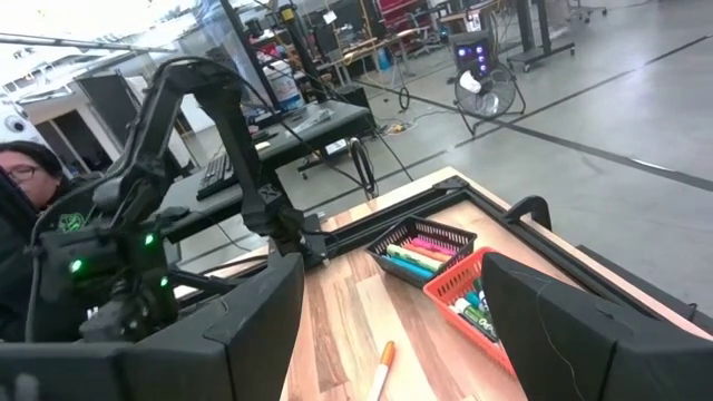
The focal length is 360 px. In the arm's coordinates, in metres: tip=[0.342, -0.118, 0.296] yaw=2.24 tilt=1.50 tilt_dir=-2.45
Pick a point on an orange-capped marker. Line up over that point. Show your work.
Orange-capped marker: pixel (387, 355)
Where the gripper would land: below the picture
Offset right in the picture ≈ -0.064 m
Offset up in the picture ≈ 0.241 m
Picture right, in the arm's axes = (cos(yaw), sin(yaw)) = (cos(2.24), sin(2.24)) = (-0.620, 0.784)
Picture up, in the arm's axes = (-sin(yaw), cos(yaw)) = (-0.784, -0.620)
Move = offset right × picture right + offset up × picture up = -0.064 × (-0.620, 0.784) + 0.241 × (-0.784, -0.620) = (-0.149, -0.200) m
New position = tip + move = (0.342, -0.118) + (-0.149, -0.200) = (0.193, -0.318) m
Length of the move = √((-0.149)² + (-0.200)²) = 0.249 m
Lined up before the move (within 0.02 m)? 0.249 ≥ 0.02, so no
